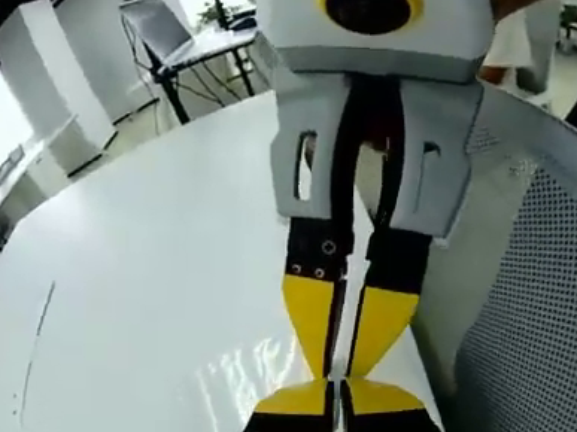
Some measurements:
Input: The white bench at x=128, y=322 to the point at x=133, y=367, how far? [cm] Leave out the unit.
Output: 6.6
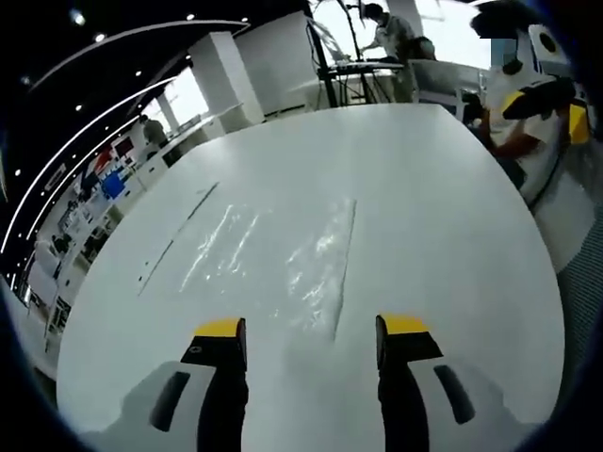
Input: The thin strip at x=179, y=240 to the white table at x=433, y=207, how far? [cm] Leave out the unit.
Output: 39.6
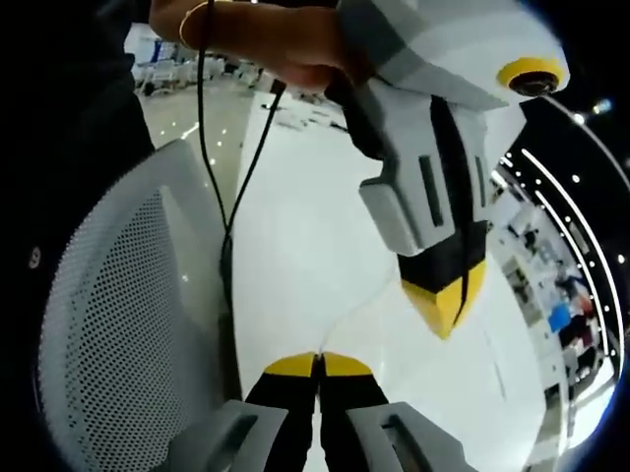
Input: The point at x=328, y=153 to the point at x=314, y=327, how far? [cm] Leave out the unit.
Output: 56.9
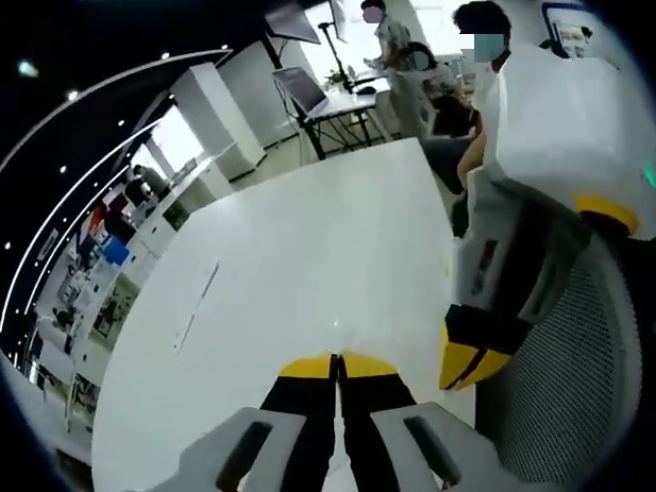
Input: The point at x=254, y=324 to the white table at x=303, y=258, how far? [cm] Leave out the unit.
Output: 16.2
